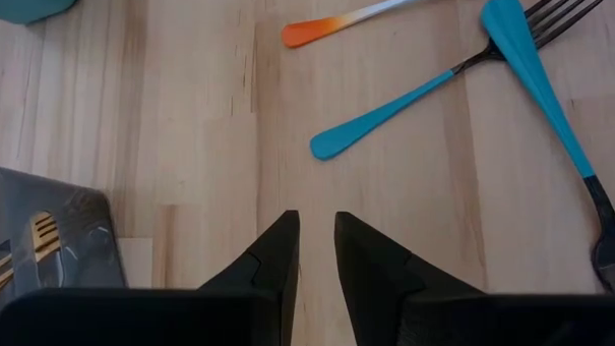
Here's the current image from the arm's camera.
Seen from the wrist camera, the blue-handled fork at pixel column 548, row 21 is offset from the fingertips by 133 mm right.
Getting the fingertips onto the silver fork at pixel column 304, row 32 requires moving 2 mm left, 70 mm up and 161 mm forward.
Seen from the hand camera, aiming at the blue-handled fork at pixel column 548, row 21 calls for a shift up.
